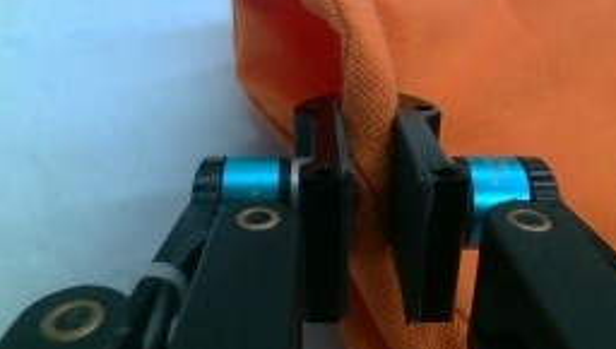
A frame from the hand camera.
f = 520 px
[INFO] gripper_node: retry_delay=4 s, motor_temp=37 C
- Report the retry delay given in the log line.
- The retry delay is 4 s.
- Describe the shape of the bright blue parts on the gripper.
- They are short cylinders.
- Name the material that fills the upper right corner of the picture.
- Orange woven fabric.
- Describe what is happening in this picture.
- A black gripper with bright blue parts has its two jaws on either side of a fold of orange cloth. The cloth fills much of the right side of the view, and a plain pale surface lies to the left.
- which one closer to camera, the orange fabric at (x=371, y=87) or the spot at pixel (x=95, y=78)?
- The orange fabric at (x=371, y=87)
